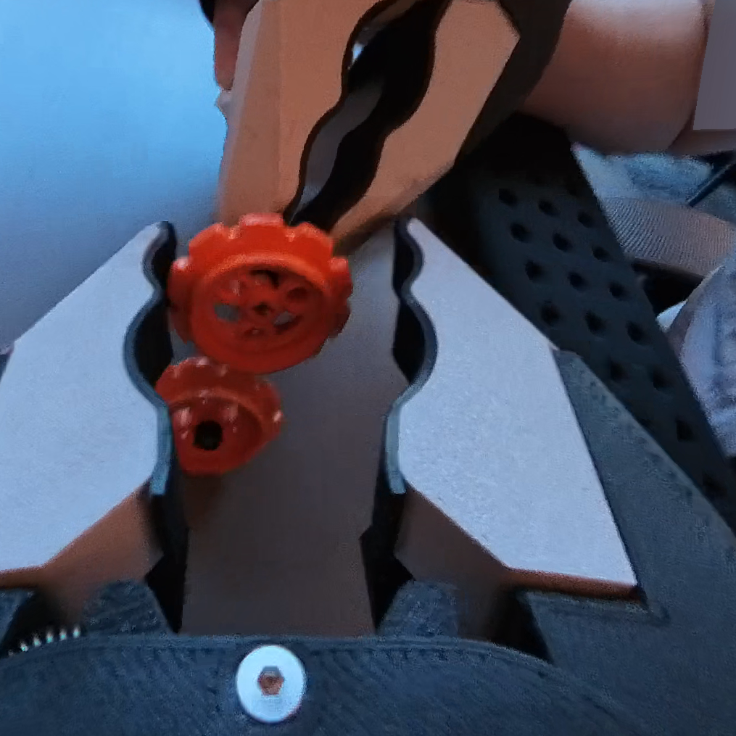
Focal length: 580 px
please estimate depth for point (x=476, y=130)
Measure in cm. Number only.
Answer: 15.1
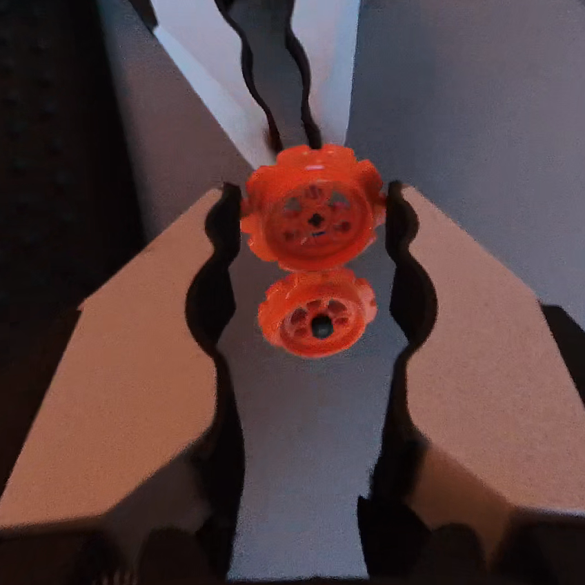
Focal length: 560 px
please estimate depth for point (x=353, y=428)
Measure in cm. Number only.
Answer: 21.2
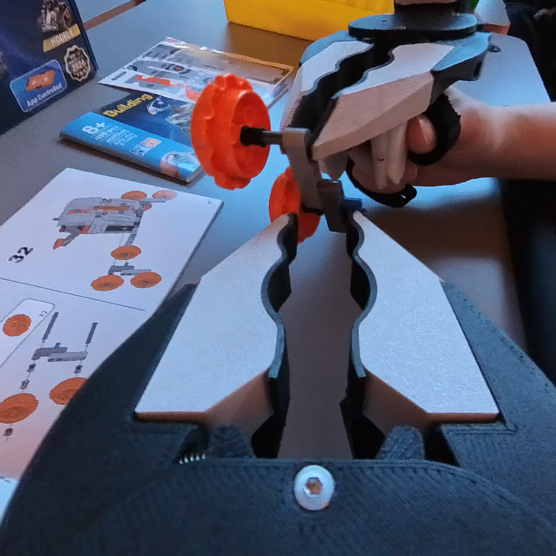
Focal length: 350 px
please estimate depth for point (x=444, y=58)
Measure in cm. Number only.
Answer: 13.6
